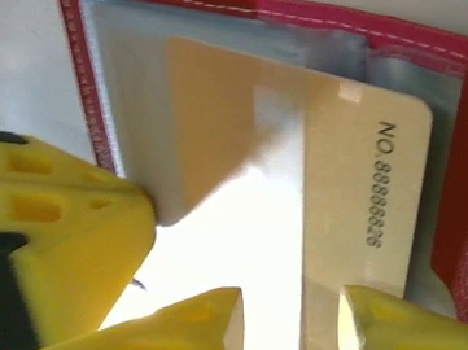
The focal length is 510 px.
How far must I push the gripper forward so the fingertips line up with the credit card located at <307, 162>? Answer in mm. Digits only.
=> 9
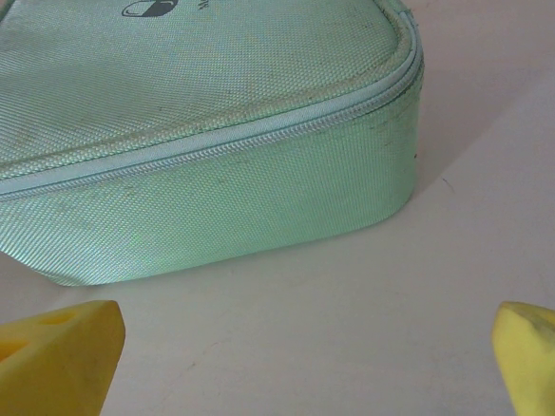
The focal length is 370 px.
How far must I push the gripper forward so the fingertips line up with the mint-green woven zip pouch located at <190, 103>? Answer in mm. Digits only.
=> 68
